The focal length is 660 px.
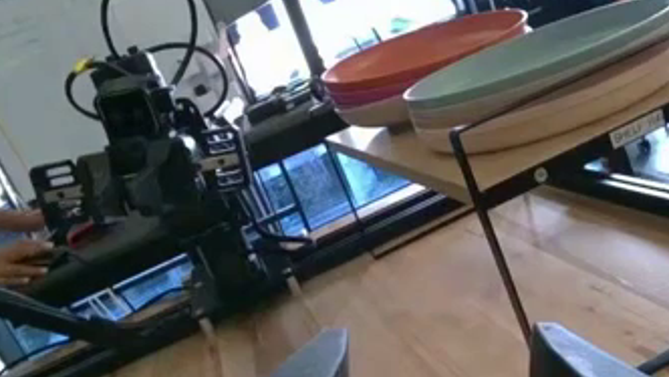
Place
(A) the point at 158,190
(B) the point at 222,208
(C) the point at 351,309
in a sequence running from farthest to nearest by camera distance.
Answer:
1. (B) the point at 222,208
2. (C) the point at 351,309
3. (A) the point at 158,190

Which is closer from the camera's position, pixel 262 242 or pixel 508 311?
pixel 508 311

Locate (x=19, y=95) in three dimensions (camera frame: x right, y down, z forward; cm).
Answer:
(-90.2, -26.1, 196.6)

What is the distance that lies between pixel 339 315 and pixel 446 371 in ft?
0.62

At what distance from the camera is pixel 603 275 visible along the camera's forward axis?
50.3 cm

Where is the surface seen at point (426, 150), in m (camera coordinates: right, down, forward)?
(0.067, -0.027, 0.470)

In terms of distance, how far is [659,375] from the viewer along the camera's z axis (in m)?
0.36

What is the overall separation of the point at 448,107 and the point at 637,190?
0.978 ft

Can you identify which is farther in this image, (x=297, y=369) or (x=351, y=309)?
(x=351, y=309)

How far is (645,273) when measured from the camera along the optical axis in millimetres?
481

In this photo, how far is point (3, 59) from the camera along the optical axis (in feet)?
6.41

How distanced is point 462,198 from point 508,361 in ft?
0.48

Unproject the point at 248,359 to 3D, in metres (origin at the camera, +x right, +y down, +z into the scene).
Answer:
(-0.081, 0.164, 0.621)

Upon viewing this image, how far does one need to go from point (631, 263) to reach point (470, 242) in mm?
200

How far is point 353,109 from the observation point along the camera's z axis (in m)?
0.59

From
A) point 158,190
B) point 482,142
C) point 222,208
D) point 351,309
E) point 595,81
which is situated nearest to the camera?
point 595,81

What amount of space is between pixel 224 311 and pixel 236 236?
0.285ft

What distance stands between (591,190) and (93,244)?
69.0 centimetres

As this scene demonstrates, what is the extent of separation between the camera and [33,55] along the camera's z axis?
77.30 inches

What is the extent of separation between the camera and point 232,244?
75.3cm

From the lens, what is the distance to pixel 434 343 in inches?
20.05

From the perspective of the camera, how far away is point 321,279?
747 mm

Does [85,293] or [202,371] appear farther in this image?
[85,293]
